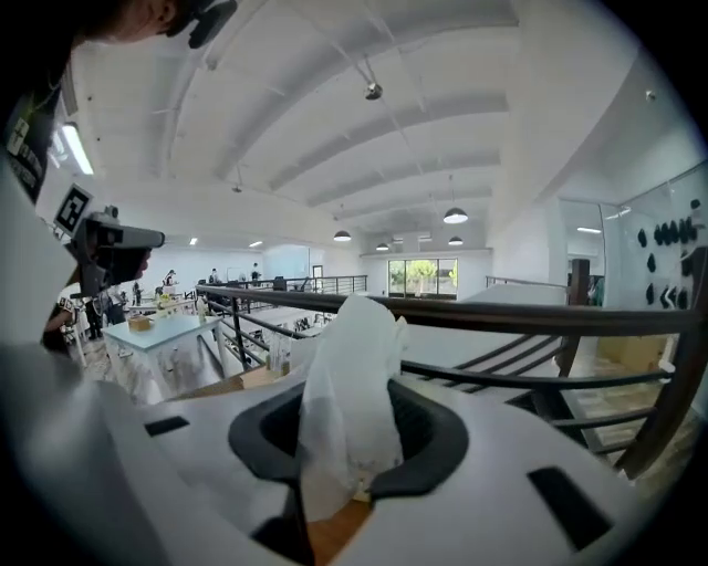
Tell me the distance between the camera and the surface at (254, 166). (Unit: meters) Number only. 3.00
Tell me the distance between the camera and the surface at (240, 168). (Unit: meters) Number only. 2.87
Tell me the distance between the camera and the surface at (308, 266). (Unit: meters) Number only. 5.71
